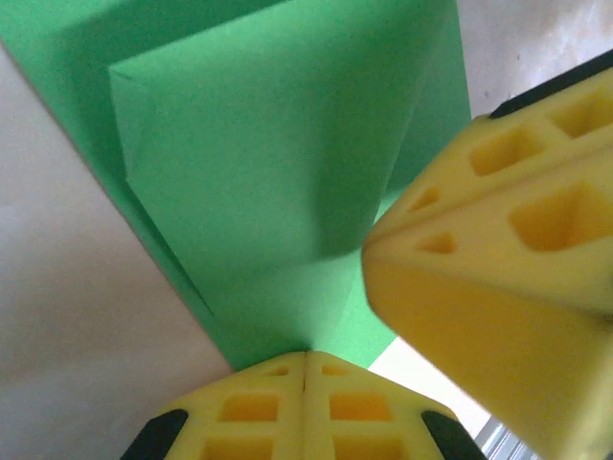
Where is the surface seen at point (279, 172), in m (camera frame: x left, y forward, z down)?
(0.004, 0.072, -0.011)

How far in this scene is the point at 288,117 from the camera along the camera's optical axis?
69mm

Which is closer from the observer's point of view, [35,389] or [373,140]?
[35,389]

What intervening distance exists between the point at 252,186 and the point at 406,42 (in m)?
0.046

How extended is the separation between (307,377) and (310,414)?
14 millimetres

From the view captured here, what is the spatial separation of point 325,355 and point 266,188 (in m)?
0.042

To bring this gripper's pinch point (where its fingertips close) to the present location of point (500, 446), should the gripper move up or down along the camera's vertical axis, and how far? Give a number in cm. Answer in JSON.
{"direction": "down", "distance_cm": 7.5}

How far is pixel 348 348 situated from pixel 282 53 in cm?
7.5

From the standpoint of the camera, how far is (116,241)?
6.2 cm

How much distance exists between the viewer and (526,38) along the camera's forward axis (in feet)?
0.404

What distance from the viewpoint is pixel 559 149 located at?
0.053m

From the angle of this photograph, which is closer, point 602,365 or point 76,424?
point 602,365

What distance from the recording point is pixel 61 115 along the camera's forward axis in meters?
0.053

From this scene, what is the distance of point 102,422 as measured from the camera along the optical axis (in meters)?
0.067

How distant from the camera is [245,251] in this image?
74mm

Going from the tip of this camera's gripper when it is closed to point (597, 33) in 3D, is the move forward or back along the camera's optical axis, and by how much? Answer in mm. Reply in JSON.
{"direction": "forward", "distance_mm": 62}

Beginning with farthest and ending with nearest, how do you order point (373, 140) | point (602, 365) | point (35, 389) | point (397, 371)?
1. point (397, 371)
2. point (373, 140)
3. point (35, 389)
4. point (602, 365)

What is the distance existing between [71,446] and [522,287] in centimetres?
7.5

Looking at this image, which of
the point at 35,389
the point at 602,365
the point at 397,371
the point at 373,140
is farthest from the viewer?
the point at 397,371

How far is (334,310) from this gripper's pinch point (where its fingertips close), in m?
0.017

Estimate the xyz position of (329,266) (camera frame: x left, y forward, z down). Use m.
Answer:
(-0.007, 0.089, 0.008)

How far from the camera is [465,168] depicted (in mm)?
63

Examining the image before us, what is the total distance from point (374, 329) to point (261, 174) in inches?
2.38

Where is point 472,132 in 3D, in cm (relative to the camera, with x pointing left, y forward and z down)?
(-3.2, 7.0, -1.9)

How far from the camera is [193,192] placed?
0.210ft

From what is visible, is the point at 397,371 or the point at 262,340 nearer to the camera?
the point at 262,340

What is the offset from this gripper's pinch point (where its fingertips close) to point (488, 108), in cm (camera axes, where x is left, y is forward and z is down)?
(-5.9, 2.5, -7.4)
